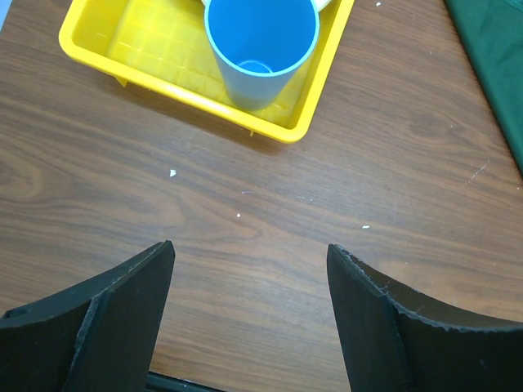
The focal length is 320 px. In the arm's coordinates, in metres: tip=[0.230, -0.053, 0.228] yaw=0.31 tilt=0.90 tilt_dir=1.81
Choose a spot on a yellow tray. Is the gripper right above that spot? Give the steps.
Yellow tray: at (149, 44)
Where the gripper would land: (240, 230)
Gap right in the image ≈ -0.105 m
Gap up in the image ≈ 0.211 m
Image right, in the arm's axes = (cos(yaw), sin(yaw)) = (cos(0.31), sin(0.31)) = (0.952, 0.305)
Image up, in the arm's axes = (-sin(yaw), cos(yaw)) = (-0.305, 0.952)
Move = gap right * image right + gap up * image up = -0.105 * (0.952, 0.305) + 0.211 * (-0.305, 0.952) = (-0.164, 0.169) m
Target = tip + move = (0.230, -0.053) + (-0.164, 0.169) = (0.066, 0.116) m
Length of the move = sqrt((-0.164)^2 + 0.169^2) = 0.235 m
Lined up (within 0.02 m)? 0.235 >= 0.02, so no
